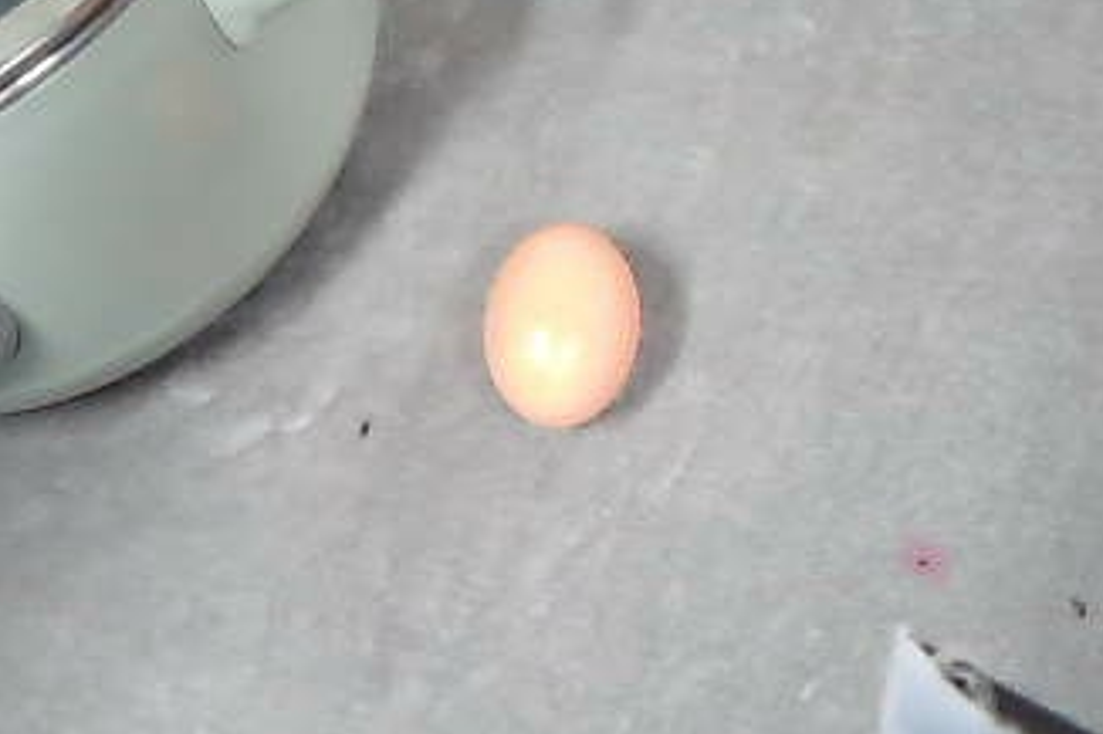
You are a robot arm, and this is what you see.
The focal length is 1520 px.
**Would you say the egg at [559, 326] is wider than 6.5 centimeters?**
No

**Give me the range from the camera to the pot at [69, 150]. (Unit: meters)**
Approximately 0.375 meters

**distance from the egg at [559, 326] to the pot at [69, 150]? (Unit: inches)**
Approximately 5.2 inches

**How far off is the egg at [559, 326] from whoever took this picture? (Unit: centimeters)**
Approximately 40.1 centimeters

